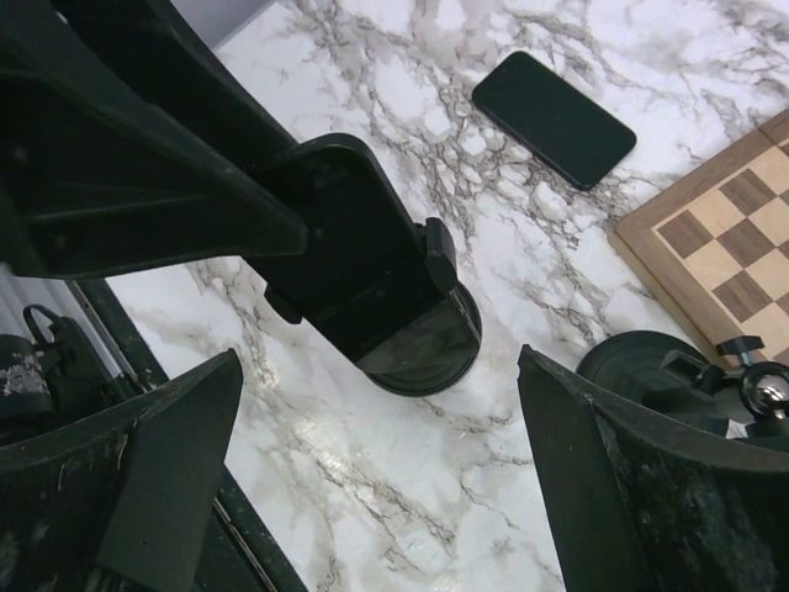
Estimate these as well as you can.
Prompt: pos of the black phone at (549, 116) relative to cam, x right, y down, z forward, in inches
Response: (5.5, -6.6, 17.4)

